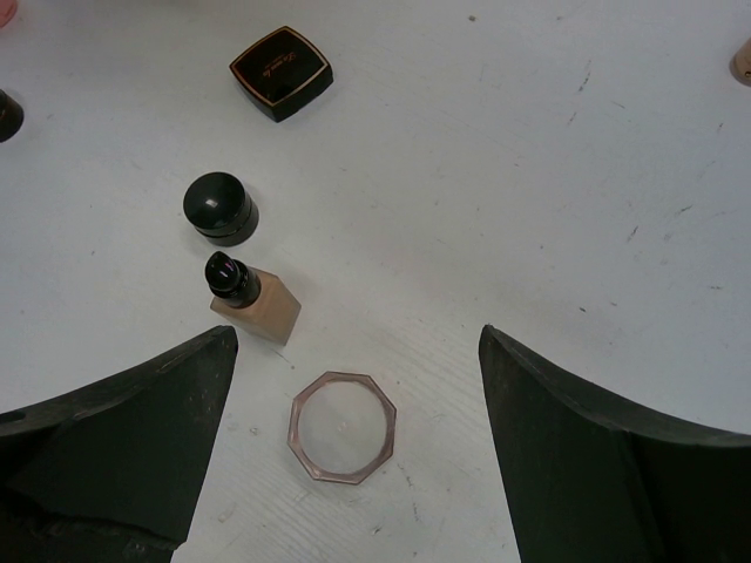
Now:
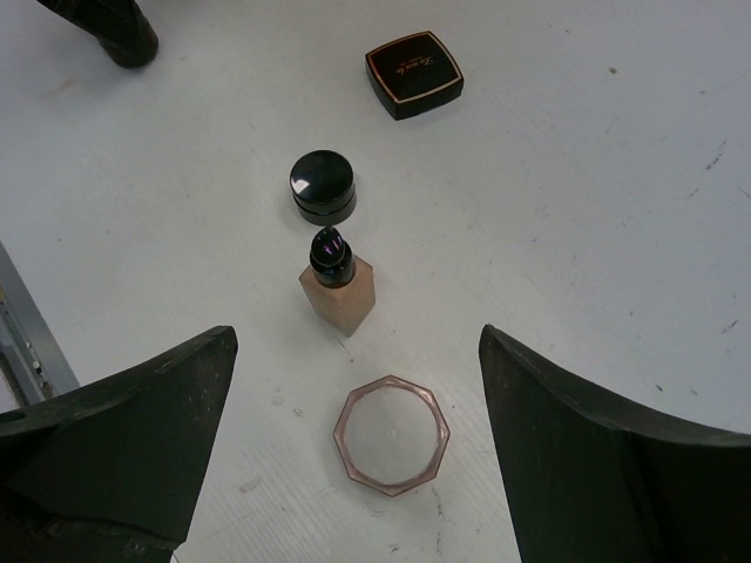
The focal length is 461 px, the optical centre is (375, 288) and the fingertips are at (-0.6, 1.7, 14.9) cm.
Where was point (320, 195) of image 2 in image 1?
[219, 217]
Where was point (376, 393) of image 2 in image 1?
[319, 392]
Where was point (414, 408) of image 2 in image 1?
[358, 396]
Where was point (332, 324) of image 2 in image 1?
[263, 338]
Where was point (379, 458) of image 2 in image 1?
[338, 451]
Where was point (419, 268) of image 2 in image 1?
[334, 260]
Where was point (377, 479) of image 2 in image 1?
[340, 472]
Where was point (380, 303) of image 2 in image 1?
[306, 304]
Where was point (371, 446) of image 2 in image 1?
[328, 443]
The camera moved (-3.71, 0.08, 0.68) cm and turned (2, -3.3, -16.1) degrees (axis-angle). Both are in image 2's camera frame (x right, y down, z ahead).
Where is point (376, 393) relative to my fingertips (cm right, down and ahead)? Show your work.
Match in image 1: (319, 392)
Lens distortion: small
Without the rotation = (319, 392) rotated by (-2, 3.3, 16.1) degrees = (316, 392)
Shift in x = 316 - 376 = -60 px
Pixels from centre = 316 - 375 = -59 px
Depth = (focal length × move right - pixels from centre × move ahead) / shift = (461 × (-3.71) - (-59) × 0.68) / (-60) = (-1710.31 - (-40.12)) / (-60) = -1670.19 / (-60) = 27.8 cm
Right of the camera = (x - centre x) × depth / focal length = (376 - 375) × 27.8 / 461 = 0.1 cm
Down from the camera = (y - centre y) × depth / focal length = (393 - 288) × 27.8 / 461 = 6.3 cm
From the fingertips = (right, down, depth) - fingertips = (0.1, 6.3, 27.8) - (-0.6, 1.7, 14.9) = (0.7, 4.6, 12.9) cm
Between the fingers? no
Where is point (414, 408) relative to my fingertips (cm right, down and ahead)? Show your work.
Match in image 1: (358, 396)
Lens distortion: small
Without the rotation = (358, 396) rotated by (-2, 3.3, 16.1) degrees = (352, 407)
Shift in x = 352 - 414 = -62 px
Pixels from centre = 352 - 375 = -23 px
Depth = (focal length × move right - pixels from centre × move ahead) / shift = (461 × (-3.71) - (-23) × 0.68) / (-62) = (-1710.31 - (-15.64)) / (-62) = -1694.67 / (-62) = 27.3 cm
Right of the camera = (x - centre x) × depth / focal length = (414 - 375) × 27.3 / 461 = 2.3 cm
Down from the camera = (y - centre y) × depth / focal length = (408 - 288) × 27.3 / 461 = 7.1 cm
From the fingertips = (right, down, depth) - fingertips = (2.3, 7.1, 27.3) - (-0.6, 1.7, 14.9) = (2.9, 5.4, 12.4) cm
Between the fingers? no
